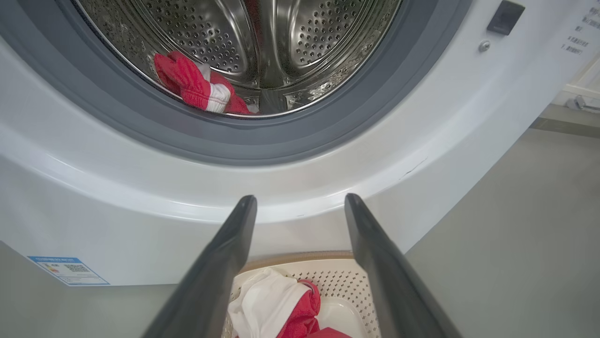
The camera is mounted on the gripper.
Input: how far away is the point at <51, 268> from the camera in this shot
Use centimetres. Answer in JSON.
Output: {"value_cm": 30}
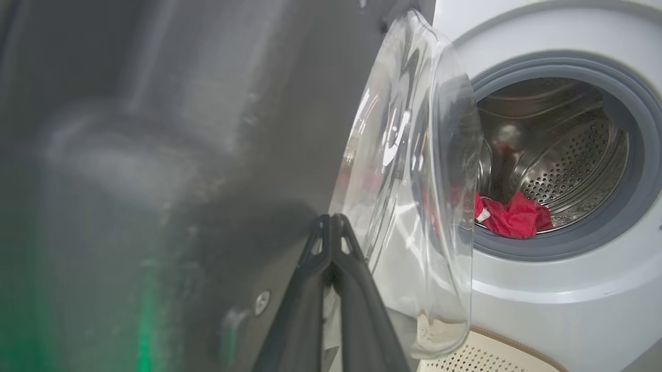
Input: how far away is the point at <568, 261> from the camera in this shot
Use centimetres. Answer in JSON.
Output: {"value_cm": 40}
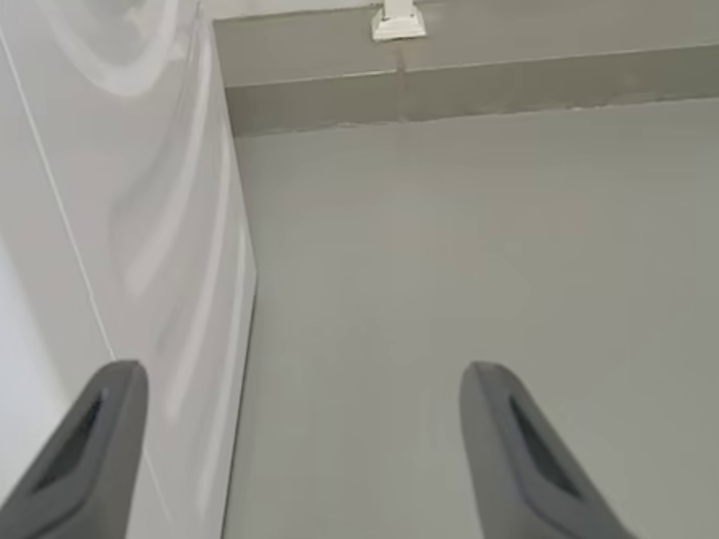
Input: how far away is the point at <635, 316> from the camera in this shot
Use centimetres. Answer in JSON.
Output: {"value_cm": 70}
